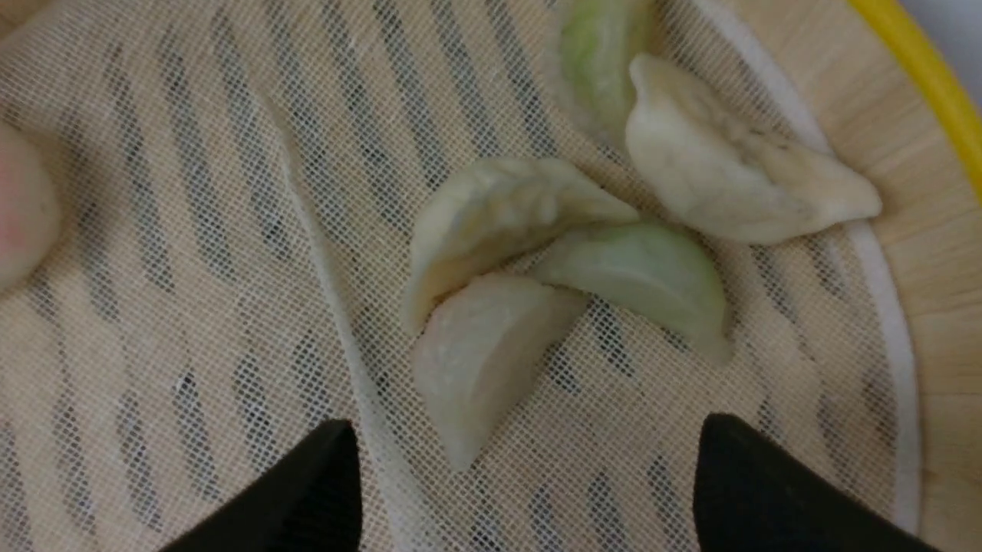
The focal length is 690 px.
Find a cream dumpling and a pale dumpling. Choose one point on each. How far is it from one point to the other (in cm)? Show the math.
Cream dumpling: at (499, 223), depth ≈ 15.1 cm
Pale dumpling: at (475, 360), depth ≈ 14.7 cm
Difference in the image plane ≈ 3.0 cm
Depth difference = 15.1 − 14.7 = 0.4 cm
Distance = √(difference in the image plane² + depth difference²) = √(3.0² + 0.4²) = 3.0 cm
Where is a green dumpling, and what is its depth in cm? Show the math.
Position in the image: (637, 280)
Edge pixels: (565, 235), (729, 310)
Size in the image = √((729 − 565)² + (310 − 235)²) = 180 px
Real size ≈ 4.1 cm
Distance from the camera = focal length × real size / size in the image = 690 × 4.1 / 180 = 15.7 cm
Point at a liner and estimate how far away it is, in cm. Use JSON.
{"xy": [192, 307], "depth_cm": 15.8}
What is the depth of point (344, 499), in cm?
10.2
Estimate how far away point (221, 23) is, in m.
0.170
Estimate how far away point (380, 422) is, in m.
0.157
